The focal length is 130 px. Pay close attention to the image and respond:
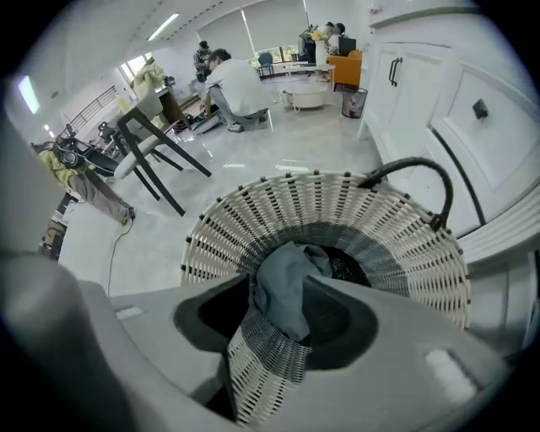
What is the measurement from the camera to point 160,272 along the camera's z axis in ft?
1.94

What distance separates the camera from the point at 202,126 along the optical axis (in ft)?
4.23

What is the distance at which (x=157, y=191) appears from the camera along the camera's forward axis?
975 millimetres

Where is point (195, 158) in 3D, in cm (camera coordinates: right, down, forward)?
(-76.9, -53.8, 109.1)

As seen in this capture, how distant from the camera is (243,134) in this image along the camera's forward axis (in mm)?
1103

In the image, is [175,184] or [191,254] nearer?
[191,254]

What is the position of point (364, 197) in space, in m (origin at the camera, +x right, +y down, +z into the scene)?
(0.141, -0.024, 0.171)

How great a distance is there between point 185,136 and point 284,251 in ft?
7.30

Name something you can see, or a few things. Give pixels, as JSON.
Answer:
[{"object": "crumpled grey-blue fabric cloth", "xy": [296, 262]}]

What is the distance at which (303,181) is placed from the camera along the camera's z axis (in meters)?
0.18

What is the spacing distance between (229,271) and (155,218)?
1.03 meters

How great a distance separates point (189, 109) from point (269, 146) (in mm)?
4325

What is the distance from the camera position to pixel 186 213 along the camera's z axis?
76.6 cm

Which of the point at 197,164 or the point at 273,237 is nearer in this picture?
the point at 273,237

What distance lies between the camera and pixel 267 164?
819 millimetres

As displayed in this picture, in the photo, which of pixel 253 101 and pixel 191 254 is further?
pixel 253 101

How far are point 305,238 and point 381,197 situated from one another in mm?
213

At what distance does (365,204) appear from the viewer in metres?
0.18
